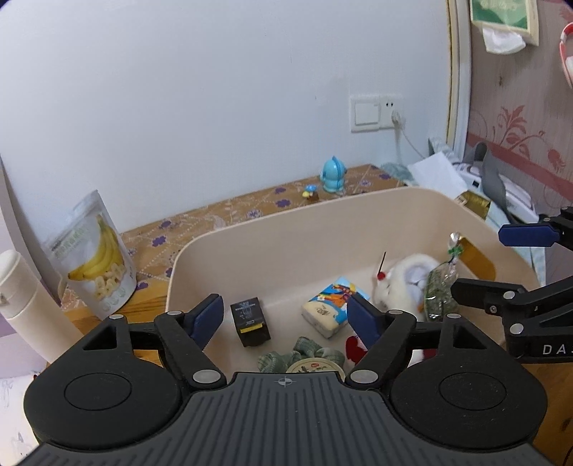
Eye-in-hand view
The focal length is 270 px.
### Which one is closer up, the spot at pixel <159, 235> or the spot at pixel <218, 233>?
The spot at pixel <218, 233>

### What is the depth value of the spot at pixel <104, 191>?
17.4 in

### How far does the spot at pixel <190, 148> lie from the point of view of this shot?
18.7 in

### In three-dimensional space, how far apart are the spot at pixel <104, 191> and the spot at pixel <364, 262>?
19.3 in

